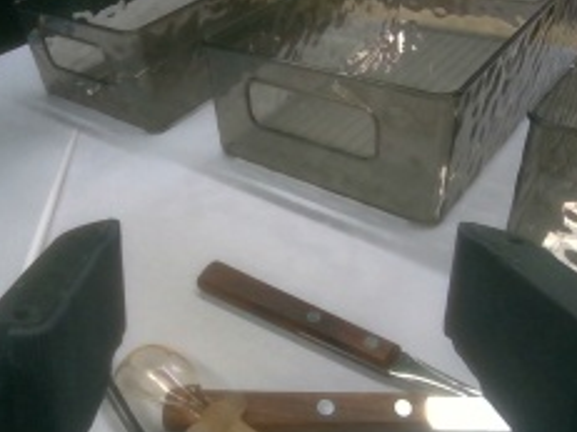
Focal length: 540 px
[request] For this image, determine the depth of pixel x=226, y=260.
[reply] about 28.0 cm
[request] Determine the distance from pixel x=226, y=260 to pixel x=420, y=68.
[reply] about 24.5 cm
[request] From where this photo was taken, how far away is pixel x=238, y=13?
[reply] about 40.7 cm
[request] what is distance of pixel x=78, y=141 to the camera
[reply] about 38.6 cm
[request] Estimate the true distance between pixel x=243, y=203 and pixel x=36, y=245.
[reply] about 12.1 cm
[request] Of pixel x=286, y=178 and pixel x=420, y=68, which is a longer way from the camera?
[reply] pixel x=420, y=68
